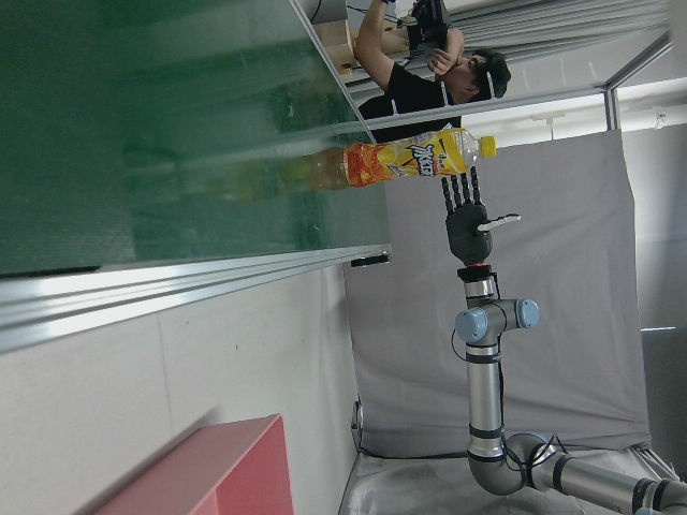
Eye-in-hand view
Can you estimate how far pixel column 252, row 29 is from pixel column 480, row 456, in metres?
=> 1.122
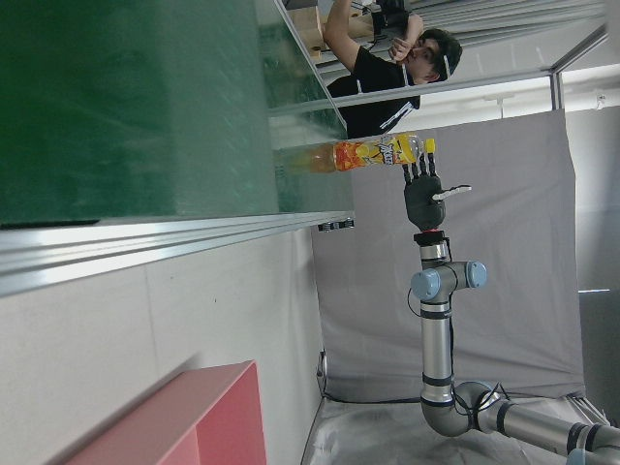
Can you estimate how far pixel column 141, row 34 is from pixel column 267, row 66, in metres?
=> 0.266
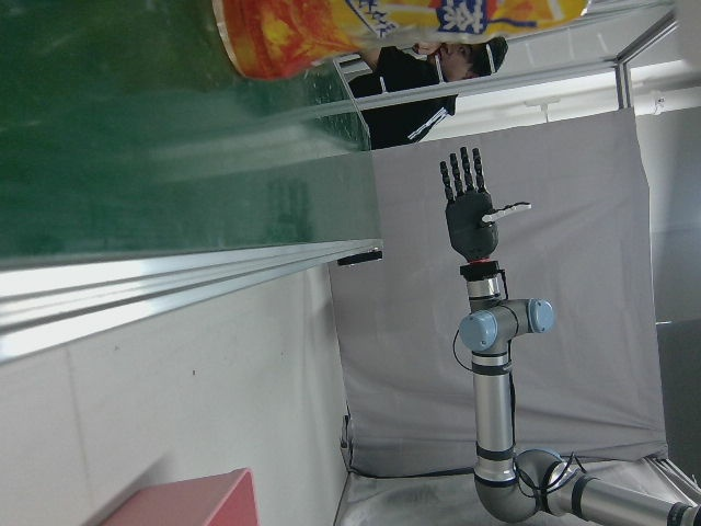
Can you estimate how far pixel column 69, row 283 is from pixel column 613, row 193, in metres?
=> 1.558
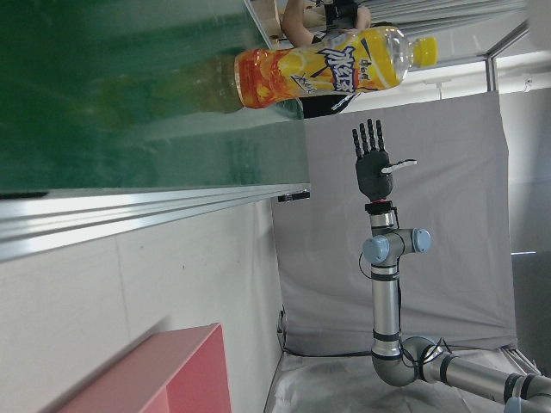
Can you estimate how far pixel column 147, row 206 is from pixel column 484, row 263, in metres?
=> 1.639
